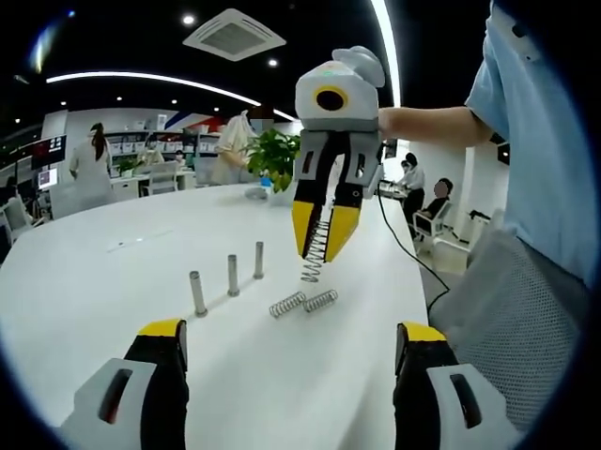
Compared with the loose springs @ [287, 305], is the surface at [293, 387] closer to the camera? Return JSON.
Answer:
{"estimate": true}
What's the depth of the surface at [165, 107] in this frame? I need it in mm. Return JSON.
Answer:
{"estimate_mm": 3845}
From where the camera is, is the surface at [204, 211] the more distant one compared to the surface at [247, 280]? Return JSON.
Answer:
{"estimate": true}
The surface at [291, 129] is less than 10000 mm from camera, true? Return JSON.
Answer:
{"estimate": true}
